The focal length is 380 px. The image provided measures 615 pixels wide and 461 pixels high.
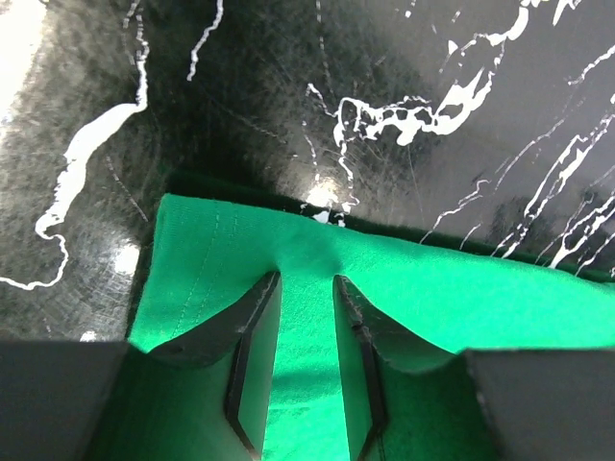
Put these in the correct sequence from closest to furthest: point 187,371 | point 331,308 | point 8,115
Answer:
point 187,371 → point 8,115 → point 331,308

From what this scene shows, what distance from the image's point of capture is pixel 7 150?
0.096m

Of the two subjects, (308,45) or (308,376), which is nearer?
(308,45)

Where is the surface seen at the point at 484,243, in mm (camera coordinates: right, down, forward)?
(92, 5, 195)

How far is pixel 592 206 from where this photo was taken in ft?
0.710

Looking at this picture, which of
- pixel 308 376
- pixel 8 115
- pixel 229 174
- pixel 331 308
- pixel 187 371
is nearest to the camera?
pixel 187 371

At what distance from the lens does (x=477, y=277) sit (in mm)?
193

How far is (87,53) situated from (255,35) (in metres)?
0.043

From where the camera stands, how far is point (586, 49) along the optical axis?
15.2 centimetres

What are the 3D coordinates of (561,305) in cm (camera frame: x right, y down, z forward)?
(17.2, 4.9, 25.2)

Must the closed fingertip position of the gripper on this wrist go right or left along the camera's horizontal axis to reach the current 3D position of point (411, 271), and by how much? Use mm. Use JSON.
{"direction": "right", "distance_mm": 49}

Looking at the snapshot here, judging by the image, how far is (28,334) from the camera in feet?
0.410

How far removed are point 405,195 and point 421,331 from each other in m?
0.086

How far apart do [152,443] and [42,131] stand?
93 millimetres

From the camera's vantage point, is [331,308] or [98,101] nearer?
[98,101]

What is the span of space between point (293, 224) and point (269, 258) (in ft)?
0.053

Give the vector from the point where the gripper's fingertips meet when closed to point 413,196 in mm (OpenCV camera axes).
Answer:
(46, -35, 9)

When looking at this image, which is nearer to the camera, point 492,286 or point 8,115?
point 8,115

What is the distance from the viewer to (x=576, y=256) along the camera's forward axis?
241 millimetres

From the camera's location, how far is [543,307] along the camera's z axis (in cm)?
24.3

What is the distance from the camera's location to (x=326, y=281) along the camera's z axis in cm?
15.7

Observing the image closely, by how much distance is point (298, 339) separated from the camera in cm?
17.2

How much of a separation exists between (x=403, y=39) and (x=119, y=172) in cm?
9.8

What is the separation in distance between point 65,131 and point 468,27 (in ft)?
0.426

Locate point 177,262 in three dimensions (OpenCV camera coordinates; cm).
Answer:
(-4.5, 1.0, 12.7)

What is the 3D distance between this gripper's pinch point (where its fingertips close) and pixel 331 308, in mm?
27

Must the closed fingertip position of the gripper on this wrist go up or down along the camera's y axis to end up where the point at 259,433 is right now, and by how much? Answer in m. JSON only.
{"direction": "down", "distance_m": 0.034}
